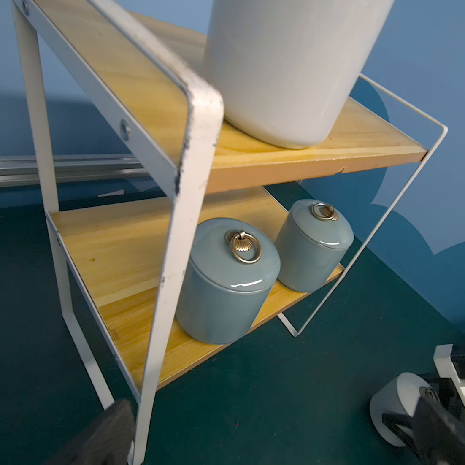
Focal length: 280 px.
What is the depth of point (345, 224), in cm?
29.6
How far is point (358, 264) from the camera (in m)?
0.692
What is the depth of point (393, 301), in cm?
64.3
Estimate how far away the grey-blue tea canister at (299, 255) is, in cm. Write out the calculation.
True size ≈ 9.4 cm
Edge pixels: (282, 282), (333, 207)
Size in pixels = √((333 - 282)² + (282 - 207)²) = 91 px
Distance from the camera = focal length × true size / size in pixels = 280 × 9.4 / 91 = 28.9 cm
